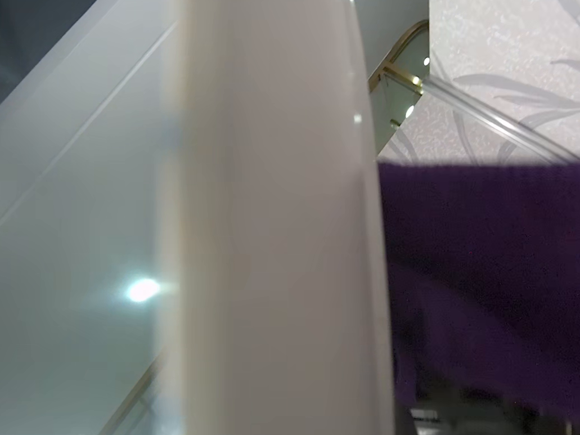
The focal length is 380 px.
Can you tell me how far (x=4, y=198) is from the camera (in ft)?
5.043

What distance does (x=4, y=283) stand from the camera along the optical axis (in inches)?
66.93

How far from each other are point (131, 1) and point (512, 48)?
1332 mm

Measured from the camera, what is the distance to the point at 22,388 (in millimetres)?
2040

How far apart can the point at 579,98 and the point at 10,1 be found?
2069 mm

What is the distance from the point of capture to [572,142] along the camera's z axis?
681mm

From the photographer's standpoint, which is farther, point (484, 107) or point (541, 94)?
point (484, 107)

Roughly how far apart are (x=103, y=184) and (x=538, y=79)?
1666 mm

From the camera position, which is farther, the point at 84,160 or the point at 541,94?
the point at 84,160

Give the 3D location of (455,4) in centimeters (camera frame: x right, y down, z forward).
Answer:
(30.5, -36.7, 63.7)

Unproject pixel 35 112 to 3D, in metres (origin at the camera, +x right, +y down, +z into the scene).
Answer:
(-0.825, -0.332, 1.454)

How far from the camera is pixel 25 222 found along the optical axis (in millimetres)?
1626

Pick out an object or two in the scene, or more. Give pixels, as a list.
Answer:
- cloth [527, 278]
- plate [269, 207]

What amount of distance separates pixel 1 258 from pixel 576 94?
1898mm

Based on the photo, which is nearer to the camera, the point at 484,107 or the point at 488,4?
the point at 488,4

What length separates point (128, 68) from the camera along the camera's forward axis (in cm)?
156.7

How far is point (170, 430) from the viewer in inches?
2.84

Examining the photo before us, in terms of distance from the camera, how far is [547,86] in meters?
0.620
